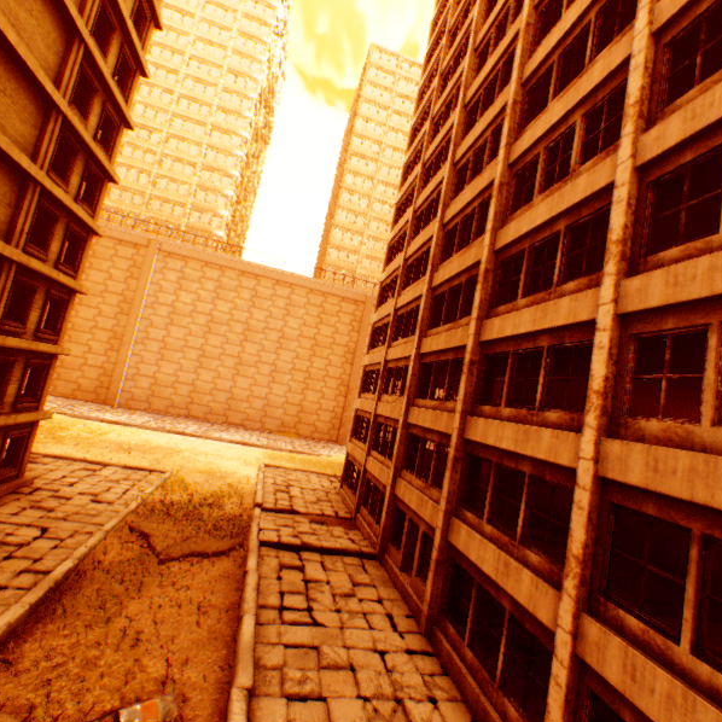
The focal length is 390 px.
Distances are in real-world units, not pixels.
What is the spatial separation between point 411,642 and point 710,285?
35.8 feet

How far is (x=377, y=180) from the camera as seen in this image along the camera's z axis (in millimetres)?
58756

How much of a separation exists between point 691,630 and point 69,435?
32.8 metres

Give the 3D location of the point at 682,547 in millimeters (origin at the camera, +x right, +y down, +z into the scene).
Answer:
(8932, 5174, 10709)

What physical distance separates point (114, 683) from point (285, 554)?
23.8ft

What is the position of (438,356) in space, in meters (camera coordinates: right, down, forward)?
(3.06, -0.17, 15.11)

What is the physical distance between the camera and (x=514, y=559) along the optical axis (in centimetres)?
868

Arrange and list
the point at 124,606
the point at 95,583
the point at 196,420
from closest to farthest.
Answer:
1. the point at 124,606
2. the point at 95,583
3. the point at 196,420

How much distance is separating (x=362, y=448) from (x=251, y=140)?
56403mm

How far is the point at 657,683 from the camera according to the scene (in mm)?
5320

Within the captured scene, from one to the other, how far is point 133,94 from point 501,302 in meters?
21.6

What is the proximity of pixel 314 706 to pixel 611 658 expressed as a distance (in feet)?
18.9

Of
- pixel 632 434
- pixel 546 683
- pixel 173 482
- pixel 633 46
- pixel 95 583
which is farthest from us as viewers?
pixel 173 482

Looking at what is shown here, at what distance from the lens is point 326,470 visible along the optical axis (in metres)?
31.8

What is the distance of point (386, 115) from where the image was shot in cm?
6008

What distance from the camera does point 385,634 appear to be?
10.9 meters

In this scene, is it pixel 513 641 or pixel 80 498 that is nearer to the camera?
pixel 513 641

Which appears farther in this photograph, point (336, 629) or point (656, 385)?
point (656, 385)

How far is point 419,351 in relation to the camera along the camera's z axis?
16.9 m

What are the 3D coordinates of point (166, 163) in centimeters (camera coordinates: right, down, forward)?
(-2642, -2678, 5233)

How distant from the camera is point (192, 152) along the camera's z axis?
53199mm

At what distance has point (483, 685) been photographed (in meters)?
8.81
